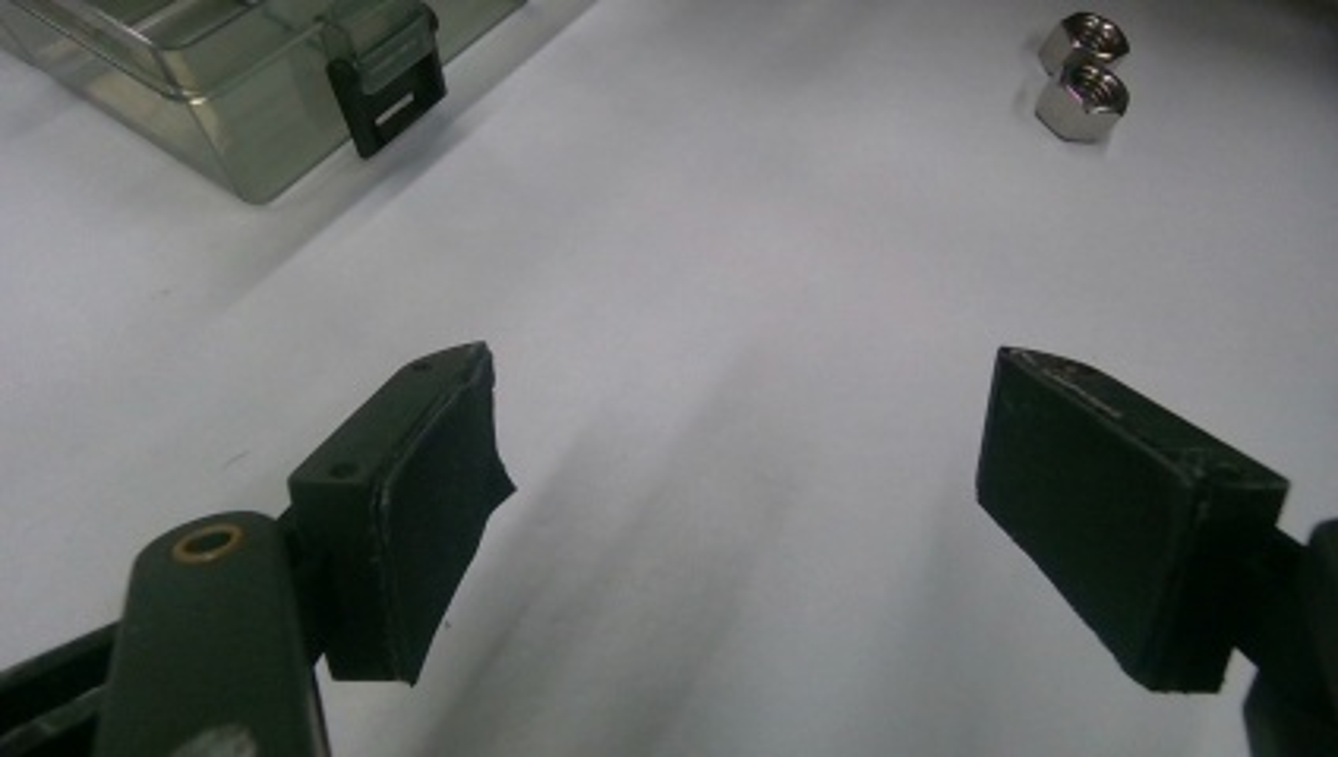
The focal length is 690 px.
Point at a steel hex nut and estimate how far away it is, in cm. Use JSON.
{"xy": [1083, 99], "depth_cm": 19.6}
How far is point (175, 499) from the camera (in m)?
0.122
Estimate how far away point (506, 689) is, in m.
0.116
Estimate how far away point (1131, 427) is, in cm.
7.1
